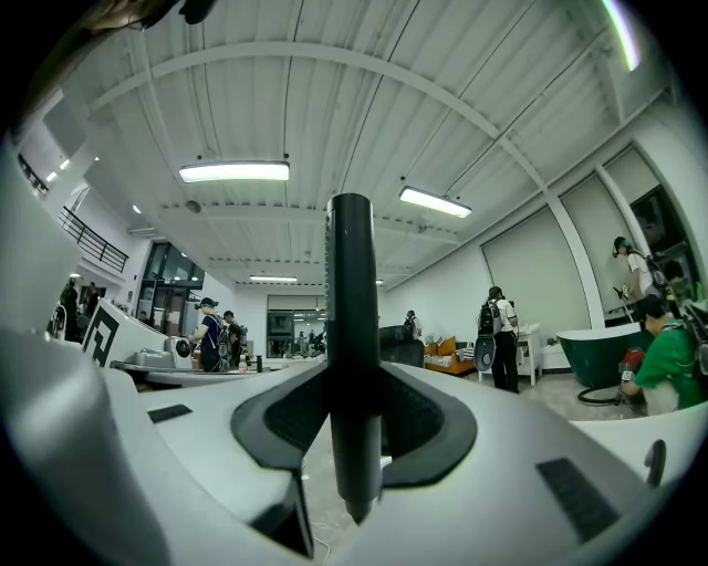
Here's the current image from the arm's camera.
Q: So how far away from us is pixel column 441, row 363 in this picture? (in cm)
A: 300.1 cm.
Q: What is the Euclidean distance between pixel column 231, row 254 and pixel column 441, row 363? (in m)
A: 5.137 m.
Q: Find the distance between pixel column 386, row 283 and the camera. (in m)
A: 5.308 m.
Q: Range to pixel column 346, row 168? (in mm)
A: 1731 mm.
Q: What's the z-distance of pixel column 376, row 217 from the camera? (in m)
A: 2.639 m.
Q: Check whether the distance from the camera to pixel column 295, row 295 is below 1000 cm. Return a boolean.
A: True
